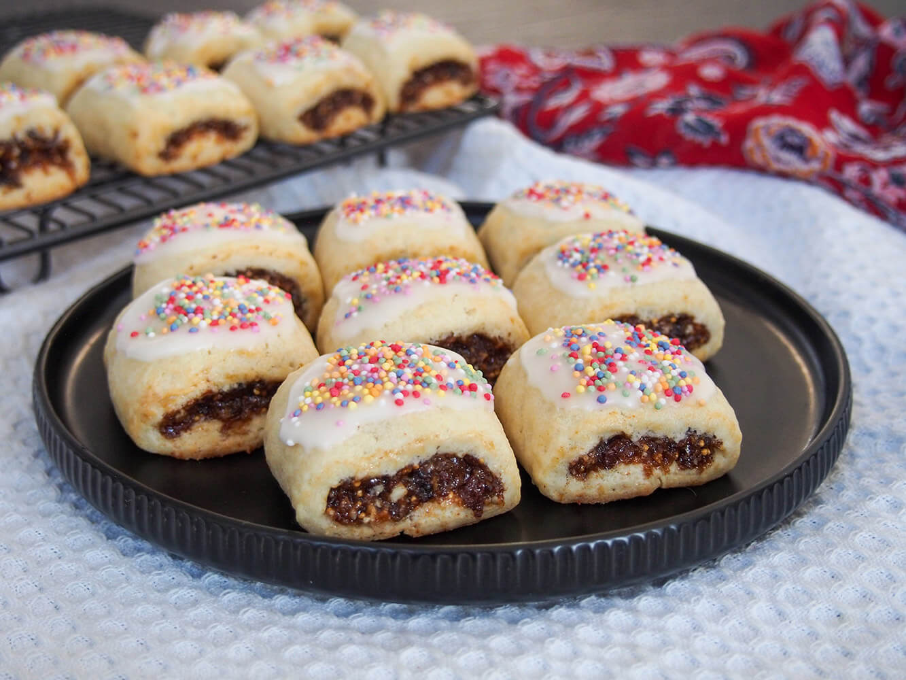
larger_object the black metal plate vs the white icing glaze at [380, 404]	the black metal plate
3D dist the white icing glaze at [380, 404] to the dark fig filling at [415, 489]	21 millimetres
